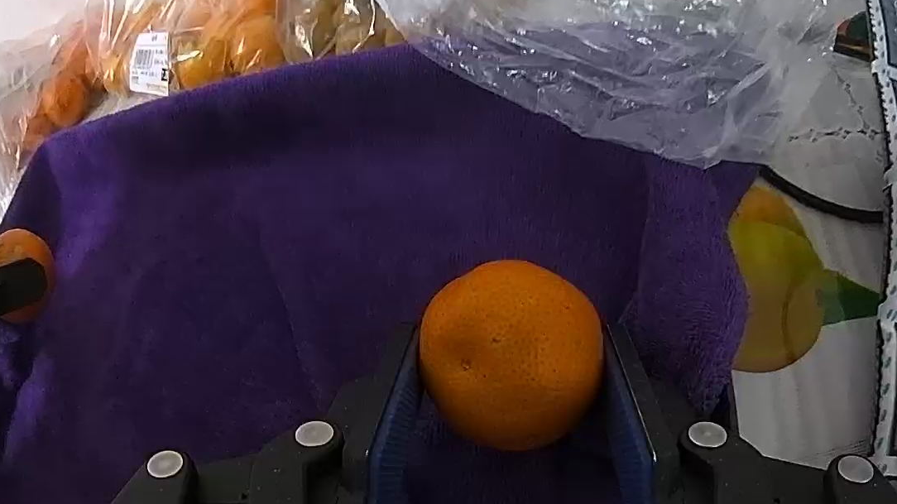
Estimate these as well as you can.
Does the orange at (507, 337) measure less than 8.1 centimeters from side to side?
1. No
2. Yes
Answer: 2. Yes
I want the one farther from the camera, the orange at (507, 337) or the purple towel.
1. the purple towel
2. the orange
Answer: 1. the purple towel
